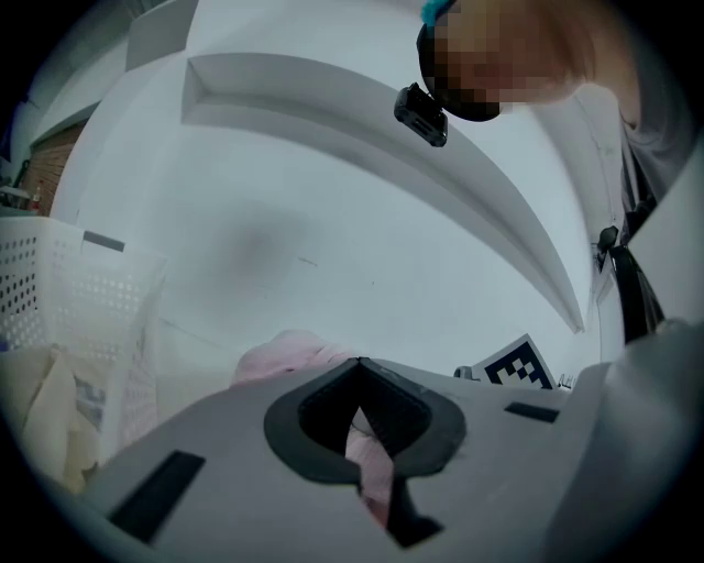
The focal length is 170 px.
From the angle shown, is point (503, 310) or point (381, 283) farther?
point (503, 310)

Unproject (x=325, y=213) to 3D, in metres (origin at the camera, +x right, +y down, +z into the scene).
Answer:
(-0.076, -0.165, 0.399)

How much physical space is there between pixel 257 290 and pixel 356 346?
0.30 metres

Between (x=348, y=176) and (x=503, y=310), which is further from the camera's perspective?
(x=503, y=310)

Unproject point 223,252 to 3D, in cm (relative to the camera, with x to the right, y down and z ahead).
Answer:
(-32.1, -6.6, 34.3)

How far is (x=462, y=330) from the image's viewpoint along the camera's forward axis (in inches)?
21.35

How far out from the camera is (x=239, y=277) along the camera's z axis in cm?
35.7

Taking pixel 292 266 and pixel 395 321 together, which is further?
pixel 395 321

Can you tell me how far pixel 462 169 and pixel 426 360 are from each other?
650 millimetres

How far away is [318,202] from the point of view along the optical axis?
393 millimetres

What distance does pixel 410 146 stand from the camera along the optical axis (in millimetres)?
432

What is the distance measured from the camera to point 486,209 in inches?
21.35

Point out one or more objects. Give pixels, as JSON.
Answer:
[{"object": "pink cloth garment", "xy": [286, 352]}, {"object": "basket", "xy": [55, 274]}]

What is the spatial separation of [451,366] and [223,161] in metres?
1.00

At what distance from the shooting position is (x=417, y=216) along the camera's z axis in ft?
1.52

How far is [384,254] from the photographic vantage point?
445mm

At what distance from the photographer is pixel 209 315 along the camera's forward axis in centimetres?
33.9

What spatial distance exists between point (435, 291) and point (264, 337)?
506 mm
